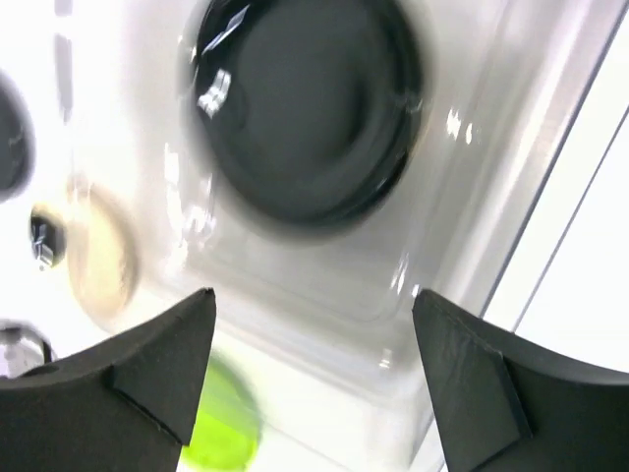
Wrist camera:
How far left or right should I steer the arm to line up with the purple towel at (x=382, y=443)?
I can't answer that: there isn't a purple towel in the photo.

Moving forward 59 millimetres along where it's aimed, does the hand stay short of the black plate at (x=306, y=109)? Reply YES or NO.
YES

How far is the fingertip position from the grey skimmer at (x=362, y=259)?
I don't see any grey skimmer in this image.

